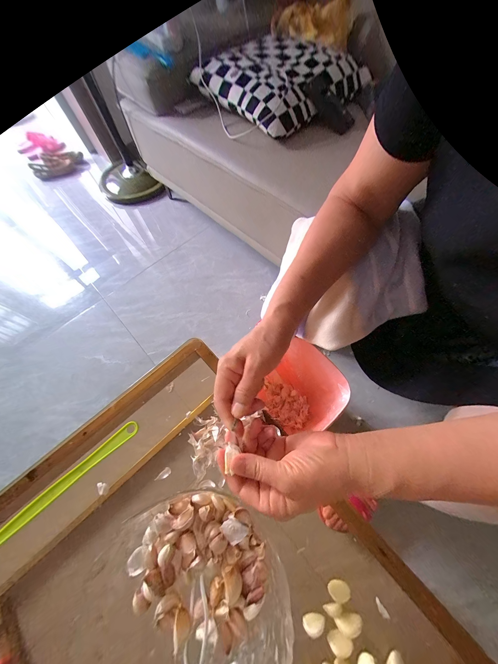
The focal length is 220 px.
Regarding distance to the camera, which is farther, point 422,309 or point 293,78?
point 293,78

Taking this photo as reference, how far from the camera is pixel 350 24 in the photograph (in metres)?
0.684

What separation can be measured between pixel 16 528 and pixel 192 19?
123.9 centimetres

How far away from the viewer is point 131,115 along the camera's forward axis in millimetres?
812

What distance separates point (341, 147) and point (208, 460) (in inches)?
34.57

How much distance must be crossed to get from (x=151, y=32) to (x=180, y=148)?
417 millimetres

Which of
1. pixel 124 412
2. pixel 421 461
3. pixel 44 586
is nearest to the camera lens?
pixel 421 461

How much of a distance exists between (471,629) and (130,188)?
2.005m

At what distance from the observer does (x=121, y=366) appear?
0.795 meters

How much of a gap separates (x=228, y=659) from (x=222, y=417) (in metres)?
0.247

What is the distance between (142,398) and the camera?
378 millimetres

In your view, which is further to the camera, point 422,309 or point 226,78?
point 226,78

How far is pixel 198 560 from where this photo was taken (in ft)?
0.815

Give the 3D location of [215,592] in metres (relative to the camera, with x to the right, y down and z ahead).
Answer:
(-0.037, 0.290, 0.244)

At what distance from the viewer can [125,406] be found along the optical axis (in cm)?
36.5

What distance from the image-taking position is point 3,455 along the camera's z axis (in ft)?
2.293

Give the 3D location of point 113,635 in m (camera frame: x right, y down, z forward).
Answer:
(-0.137, 0.308, 0.222)

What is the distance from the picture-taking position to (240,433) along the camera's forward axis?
0.740 feet

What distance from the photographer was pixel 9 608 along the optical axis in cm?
53.4

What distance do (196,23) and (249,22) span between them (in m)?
0.205

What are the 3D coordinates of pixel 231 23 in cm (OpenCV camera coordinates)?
(-5.6, -96.5, 68.3)

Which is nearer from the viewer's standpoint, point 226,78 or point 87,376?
point 226,78

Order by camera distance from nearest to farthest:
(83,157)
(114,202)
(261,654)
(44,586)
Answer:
1. (261,654)
2. (44,586)
3. (114,202)
4. (83,157)
